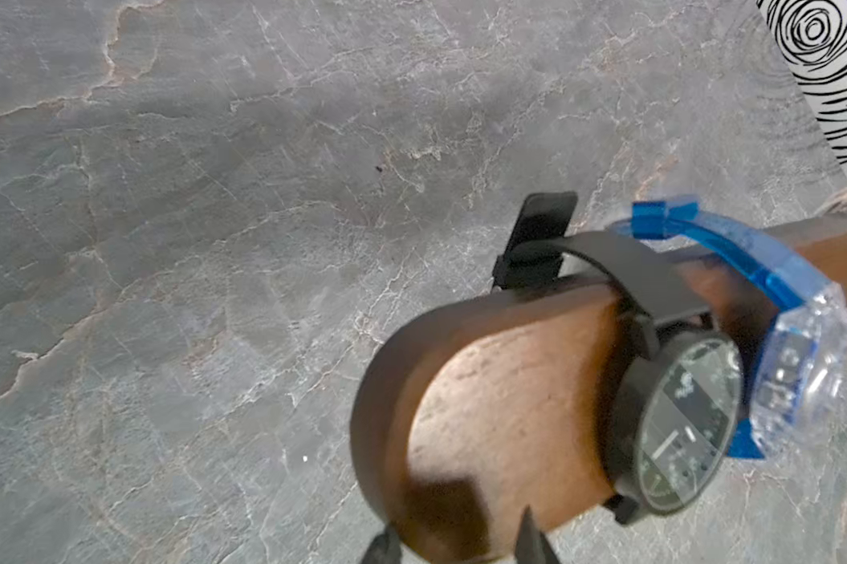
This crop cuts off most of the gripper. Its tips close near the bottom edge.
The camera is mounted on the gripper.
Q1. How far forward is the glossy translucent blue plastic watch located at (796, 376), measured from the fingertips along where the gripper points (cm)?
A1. approximately 4.3 cm

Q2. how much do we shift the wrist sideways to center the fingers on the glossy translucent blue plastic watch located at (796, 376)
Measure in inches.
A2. right by 3.3 in

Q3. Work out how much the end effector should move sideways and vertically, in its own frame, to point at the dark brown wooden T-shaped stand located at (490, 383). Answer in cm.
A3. right by 0.6 cm / up by 2.3 cm

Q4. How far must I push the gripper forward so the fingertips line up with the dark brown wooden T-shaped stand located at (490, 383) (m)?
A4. approximately 0.016 m

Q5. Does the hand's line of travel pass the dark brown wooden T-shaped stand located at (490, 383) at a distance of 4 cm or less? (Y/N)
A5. Y

